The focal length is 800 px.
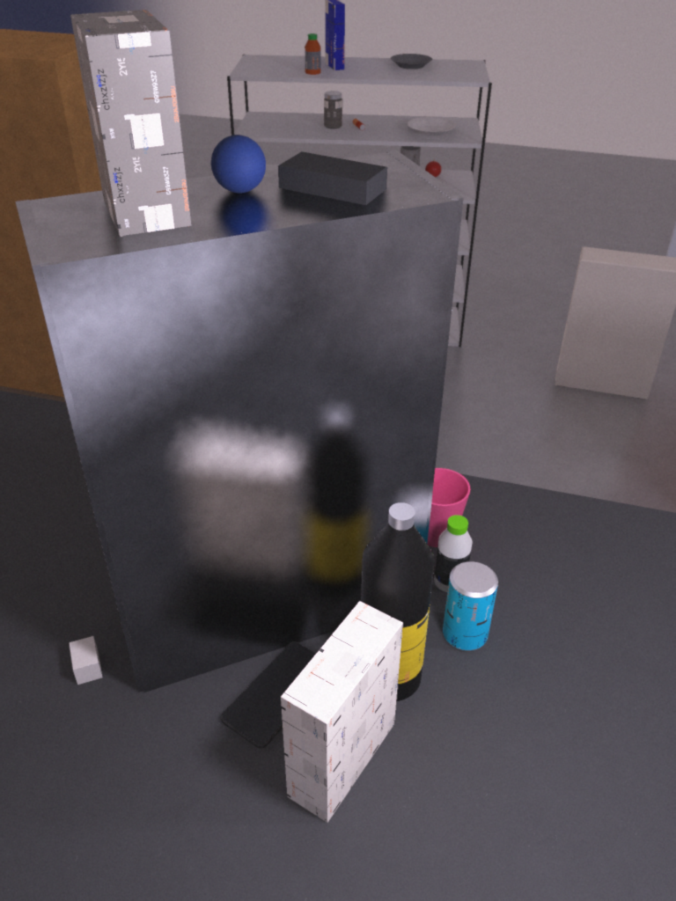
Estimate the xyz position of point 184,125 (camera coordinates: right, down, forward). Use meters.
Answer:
(-1.015, -2.149, 5.315)

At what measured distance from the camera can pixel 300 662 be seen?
1131 millimetres

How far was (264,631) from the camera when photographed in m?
1.123

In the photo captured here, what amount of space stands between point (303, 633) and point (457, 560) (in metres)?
0.252

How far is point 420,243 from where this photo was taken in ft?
2.778

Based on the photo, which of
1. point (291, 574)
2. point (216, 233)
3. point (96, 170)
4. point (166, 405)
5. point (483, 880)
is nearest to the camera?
point (216, 233)

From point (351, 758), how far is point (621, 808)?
1.106 feet

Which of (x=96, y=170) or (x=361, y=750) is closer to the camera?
(x=361, y=750)

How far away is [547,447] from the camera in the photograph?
103.96 inches

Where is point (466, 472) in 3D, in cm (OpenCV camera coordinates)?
(40.4, 7.1, 253.7)

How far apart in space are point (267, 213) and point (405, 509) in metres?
0.365

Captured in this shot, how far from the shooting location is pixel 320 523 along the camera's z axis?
1.039m

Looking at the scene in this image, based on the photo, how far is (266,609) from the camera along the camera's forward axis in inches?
43.19

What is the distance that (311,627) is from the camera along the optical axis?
115.9 centimetres

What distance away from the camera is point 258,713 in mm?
1068

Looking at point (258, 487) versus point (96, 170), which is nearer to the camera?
point (258, 487)

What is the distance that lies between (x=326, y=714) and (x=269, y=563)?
0.256 m

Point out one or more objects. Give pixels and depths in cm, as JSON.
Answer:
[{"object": "phone", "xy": [264, 697], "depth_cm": 108.7}, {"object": "box", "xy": [333, 178], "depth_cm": 82.1}]
